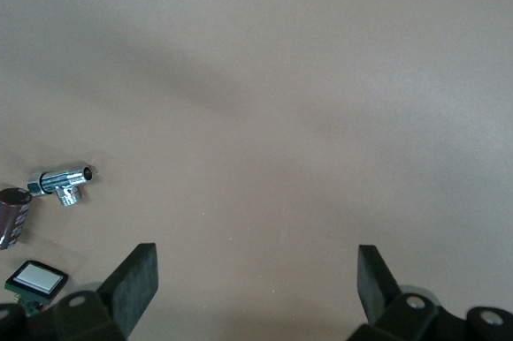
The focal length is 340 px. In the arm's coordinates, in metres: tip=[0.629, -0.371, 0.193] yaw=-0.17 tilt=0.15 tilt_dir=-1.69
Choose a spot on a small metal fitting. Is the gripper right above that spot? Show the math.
Small metal fitting: at (65, 180)
Spot straight below the gripper: (267, 148)
Error right in the image ≈ -0.208 m
Error up in the image ≈ -0.026 m
Image right, in the arm's axes = (cos(yaw), sin(yaw)) = (cos(-0.17), sin(-0.17)) = (0.986, -0.169)
Image up, in the arm's axes = (-sin(yaw), cos(yaw)) = (0.169, 0.986)
Move = error right × image right + error up × image up = -0.208 × (0.986, -0.169) + (-0.026) × (0.169, 0.986) = (-0.209, 0.010) m
Target = tip + move = (0.629, -0.371) + (-0.209, 0.010) = (0.420, -0.361) m
Distance to move = √((-0.209)² + 0.010²) = 0.209 m
Lined up (within 0.02 m)? 0.209 ≥ 0.02, so no
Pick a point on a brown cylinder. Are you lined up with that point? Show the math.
Brown cylinder: at (11, 218)
Spot straight below the gripper: (267, 148)
Error right in the image ≈ -0.271 m
Error up in the image ≈ -0.067 m
Image right, in the arm's axes = (cos(yaw), sin(yaw)) = (cos(-0.17), sin(-0.17)) = (0.986, -0.169)
Image up, in the arm's axes = (-sin(yaw), cos(yaw)) = (0.169, 0.986)
Move = error right × image right + error up × image up = -0.271 × (0.986, -0.169) + (-0.067) × (0.169, 0.986) = (-0.279, -0.020) m
Target = tip + move = (0.629, -0.371) + (-0.279, -0.020) = (0.350, -0.391) m
Distance to move = √((-0.279)² + (-0.020)²) = 0.280 m
Lined up (within 0.02 m)? 0.280 ≥ 0.02, so no
